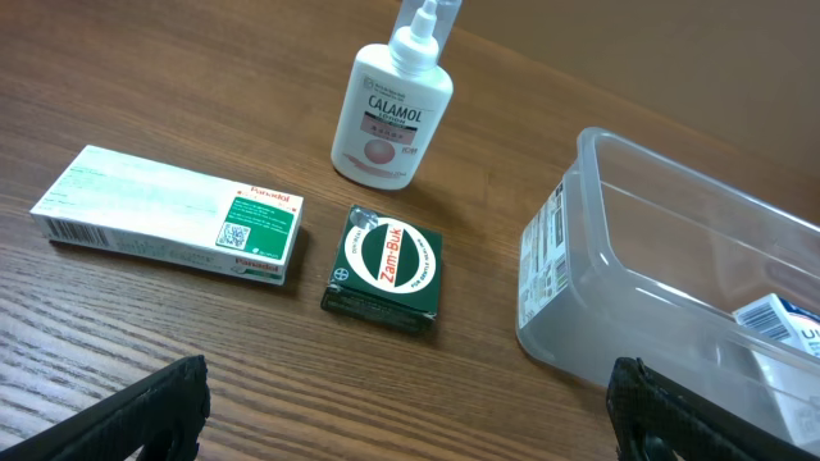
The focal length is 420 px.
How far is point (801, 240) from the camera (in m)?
0.29
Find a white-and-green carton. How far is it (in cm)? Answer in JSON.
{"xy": [130, 205], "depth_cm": 20.8}
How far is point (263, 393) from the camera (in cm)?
19.9
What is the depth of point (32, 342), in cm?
18.1
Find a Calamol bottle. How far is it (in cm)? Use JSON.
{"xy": [400, 87], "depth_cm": 24.3}
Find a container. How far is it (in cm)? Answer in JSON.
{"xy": [673, 249], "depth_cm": 31.6}
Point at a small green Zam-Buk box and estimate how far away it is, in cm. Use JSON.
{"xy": [386, 277], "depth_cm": 23.2}
